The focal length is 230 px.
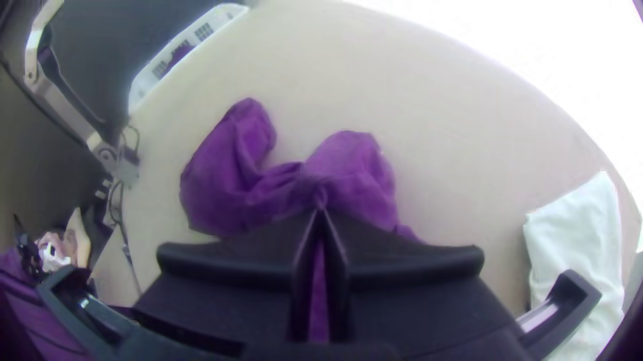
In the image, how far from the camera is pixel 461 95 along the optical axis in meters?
0.29

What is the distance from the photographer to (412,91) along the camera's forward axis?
313 millimetres

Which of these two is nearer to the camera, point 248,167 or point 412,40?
point 248,167

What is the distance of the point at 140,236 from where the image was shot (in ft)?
1.06

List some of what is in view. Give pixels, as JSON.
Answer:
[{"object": "t-shirt", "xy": [224, 174]}]

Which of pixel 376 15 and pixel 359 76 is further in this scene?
pixel 376 15

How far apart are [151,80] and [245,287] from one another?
116.9cm

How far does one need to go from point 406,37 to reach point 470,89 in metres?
0.16

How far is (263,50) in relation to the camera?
1.550 feet

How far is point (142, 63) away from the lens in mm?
781

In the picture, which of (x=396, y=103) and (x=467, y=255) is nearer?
(x=467, y=255)

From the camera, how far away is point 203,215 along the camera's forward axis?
0.23 metres

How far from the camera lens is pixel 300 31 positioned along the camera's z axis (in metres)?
0.47

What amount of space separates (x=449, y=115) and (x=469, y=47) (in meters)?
0.18

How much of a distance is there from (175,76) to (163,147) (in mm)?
282

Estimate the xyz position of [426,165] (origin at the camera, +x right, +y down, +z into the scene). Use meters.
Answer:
(0.126, 0.015, 0.257)

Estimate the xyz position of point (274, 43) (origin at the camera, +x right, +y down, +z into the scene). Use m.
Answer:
(-0.109, -0.252, 0.476)

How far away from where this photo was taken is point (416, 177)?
0.25 meters
